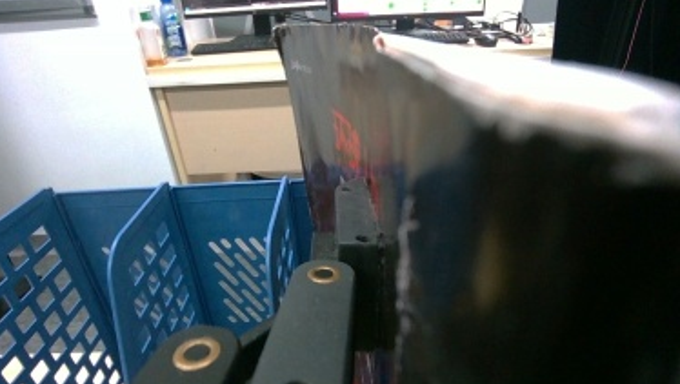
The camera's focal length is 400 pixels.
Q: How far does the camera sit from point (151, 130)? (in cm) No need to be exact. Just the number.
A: 141
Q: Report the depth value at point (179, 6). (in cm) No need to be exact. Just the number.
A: 155
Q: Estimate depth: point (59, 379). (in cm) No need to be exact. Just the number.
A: 30
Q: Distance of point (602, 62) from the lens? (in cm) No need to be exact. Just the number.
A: 101
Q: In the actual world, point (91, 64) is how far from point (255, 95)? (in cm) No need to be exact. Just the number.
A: 54
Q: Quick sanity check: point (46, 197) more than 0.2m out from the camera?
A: yes
